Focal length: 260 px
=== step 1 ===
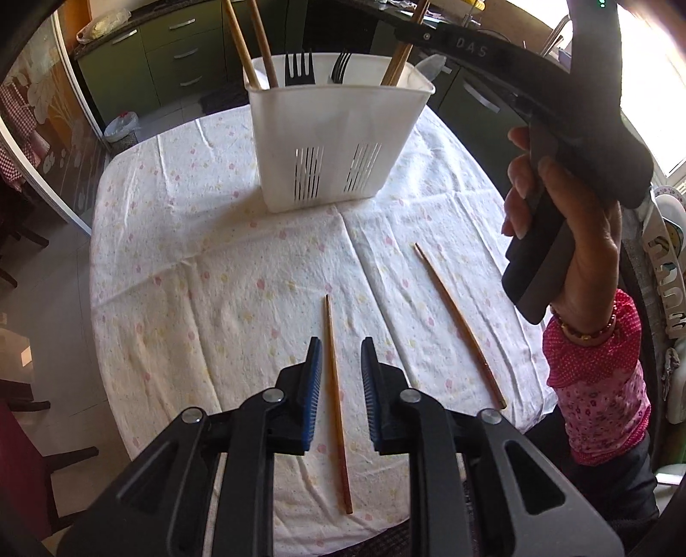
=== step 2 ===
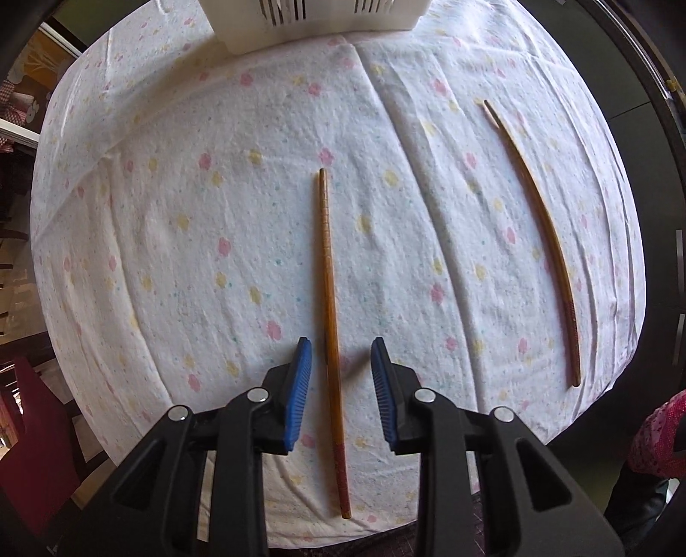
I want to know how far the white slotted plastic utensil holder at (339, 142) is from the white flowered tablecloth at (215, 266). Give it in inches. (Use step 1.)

Roughly 6.6 inches in a straight line.

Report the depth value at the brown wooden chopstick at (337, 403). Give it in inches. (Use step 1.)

8.8 inches.

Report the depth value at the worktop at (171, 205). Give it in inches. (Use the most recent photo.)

Looks like 4.7 inches.

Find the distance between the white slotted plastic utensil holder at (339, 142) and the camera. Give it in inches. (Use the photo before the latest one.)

It's 7.8 inches away.

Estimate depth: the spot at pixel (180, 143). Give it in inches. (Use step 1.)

It's about 11.6 inches away.

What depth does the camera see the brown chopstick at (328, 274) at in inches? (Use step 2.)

About 5.0 inches.

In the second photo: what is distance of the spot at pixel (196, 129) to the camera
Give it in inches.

Looks like 4.6 inches.

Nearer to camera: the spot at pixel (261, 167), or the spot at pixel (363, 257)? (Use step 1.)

The spot at pixel (261, 167) is closer.

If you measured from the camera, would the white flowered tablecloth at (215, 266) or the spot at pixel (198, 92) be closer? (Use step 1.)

The white flowered tablecloth at (215, 266), I think.

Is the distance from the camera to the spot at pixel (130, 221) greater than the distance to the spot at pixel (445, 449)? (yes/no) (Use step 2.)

Yes.

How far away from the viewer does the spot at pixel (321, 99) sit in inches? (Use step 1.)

Close to 5.8 inches.

